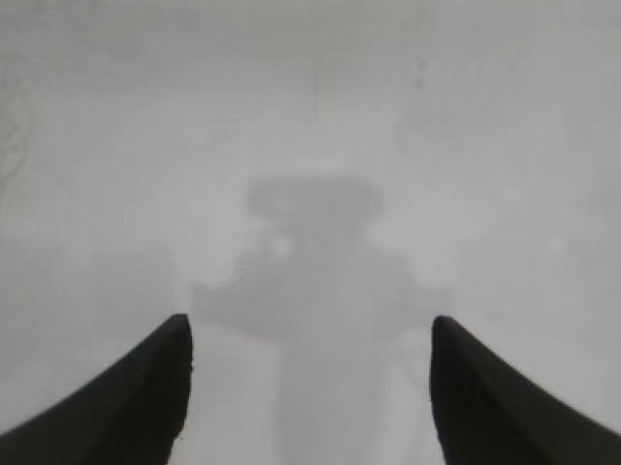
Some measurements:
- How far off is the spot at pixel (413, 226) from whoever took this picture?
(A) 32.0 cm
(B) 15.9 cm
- A
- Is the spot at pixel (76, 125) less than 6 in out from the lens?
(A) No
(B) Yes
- A
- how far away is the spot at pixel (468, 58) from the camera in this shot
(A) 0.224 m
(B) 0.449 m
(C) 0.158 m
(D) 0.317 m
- D
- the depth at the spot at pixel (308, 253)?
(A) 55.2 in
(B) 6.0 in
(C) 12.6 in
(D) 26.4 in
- C
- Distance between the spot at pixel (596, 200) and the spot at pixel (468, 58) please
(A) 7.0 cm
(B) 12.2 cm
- B
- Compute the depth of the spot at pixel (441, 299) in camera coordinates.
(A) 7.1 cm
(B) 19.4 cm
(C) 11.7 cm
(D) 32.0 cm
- D
